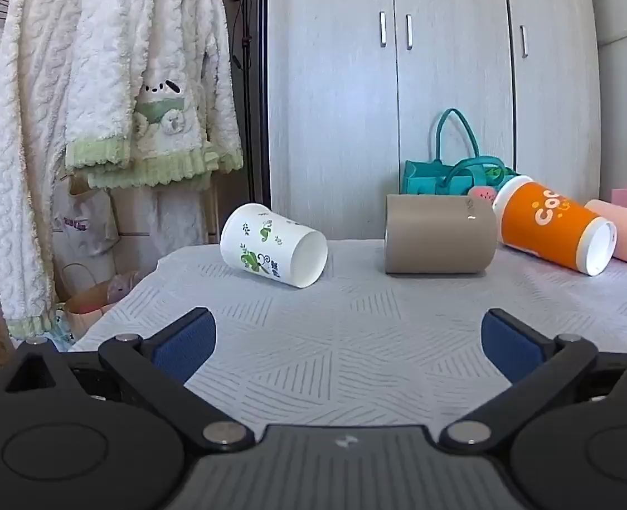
Need depth of pixel (301, 51) from the camera. Measure in mm.
Answer:
997 millimetres.
Need depth of pixel (453, 144) from the camera. Measure in mm.
Answer:
1066 millimetres.
Need depth of pixel (244, 94) from the camera. Measure in mm.
Answer:
1256 millimetres.
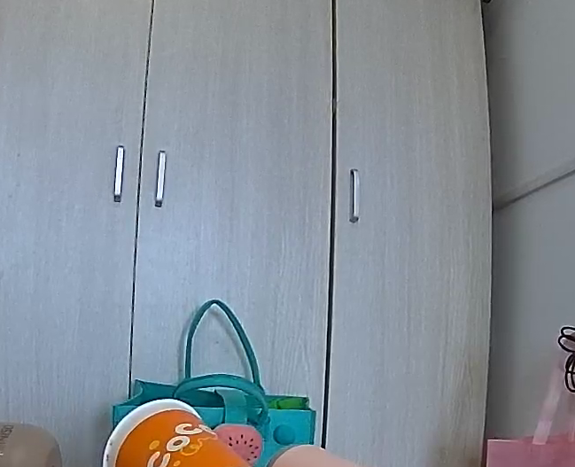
Need depth of pixel (547, 35) from the camera. Measure in mm.
Answer:
1221 millimetres.
Need depth of pixel (25, 249) from the camera. Measure in mm.
Answer:
1081 millimetres.
Need depth of pixel (82, 399) from the camera. Measure in mm.
Answer:
1063 millimetres.
